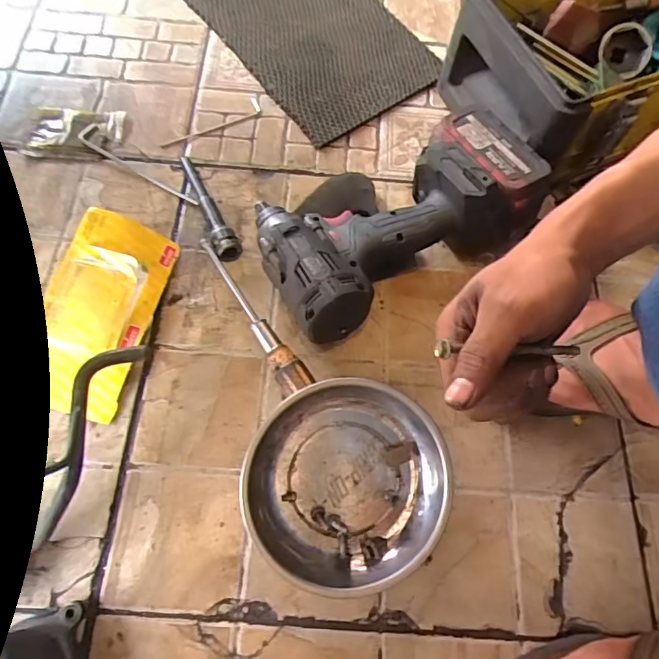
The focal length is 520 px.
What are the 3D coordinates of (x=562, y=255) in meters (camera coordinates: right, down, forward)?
(0.129, -0.041, 0.290)

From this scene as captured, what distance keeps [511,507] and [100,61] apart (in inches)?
23.90

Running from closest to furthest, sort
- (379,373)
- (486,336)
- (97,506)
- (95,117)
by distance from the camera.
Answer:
1. (486,336)
2. (97,506)
3. (379,373)
4. (95,117)

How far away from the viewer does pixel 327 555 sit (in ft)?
1.23

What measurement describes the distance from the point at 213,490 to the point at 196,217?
0.26 meters

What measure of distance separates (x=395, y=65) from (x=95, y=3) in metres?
0.36

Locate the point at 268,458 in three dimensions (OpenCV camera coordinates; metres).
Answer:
(-0.043, 0.093, 0.373)

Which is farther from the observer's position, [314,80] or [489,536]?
[314,80]

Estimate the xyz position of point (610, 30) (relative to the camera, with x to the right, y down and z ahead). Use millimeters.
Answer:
(282, -299, 522)

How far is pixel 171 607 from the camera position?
0.37 meters

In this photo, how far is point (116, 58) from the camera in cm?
57.6

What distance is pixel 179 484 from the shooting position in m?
0.40

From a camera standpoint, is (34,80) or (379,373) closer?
(379,373)

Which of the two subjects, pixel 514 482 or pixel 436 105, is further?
pixel 436 105

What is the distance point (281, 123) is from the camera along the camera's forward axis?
0.55 m

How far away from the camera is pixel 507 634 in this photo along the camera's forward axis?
37.4 cm

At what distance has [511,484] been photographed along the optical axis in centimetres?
41.6

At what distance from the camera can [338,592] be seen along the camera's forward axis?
1.172 ft

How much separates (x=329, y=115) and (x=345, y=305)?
0.26 meters

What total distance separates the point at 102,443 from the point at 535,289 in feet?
1.10

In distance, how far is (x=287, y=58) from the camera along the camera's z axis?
57.8 cm

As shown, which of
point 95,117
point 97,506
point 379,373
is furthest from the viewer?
point 95,117

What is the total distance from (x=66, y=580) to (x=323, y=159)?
43.3 centimetres
